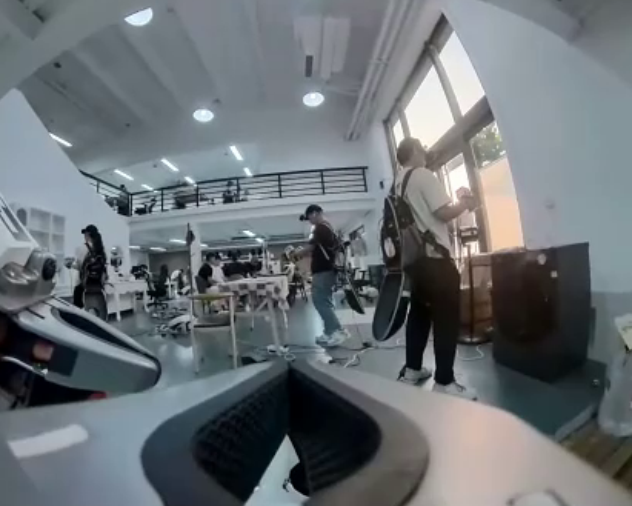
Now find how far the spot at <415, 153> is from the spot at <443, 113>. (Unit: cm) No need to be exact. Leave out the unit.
314
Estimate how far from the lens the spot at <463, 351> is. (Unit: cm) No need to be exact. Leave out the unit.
190
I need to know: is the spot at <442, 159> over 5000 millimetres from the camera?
No
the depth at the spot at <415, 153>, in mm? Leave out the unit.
1482
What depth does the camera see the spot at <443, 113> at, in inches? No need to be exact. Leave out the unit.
139
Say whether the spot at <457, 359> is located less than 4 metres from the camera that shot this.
Yes
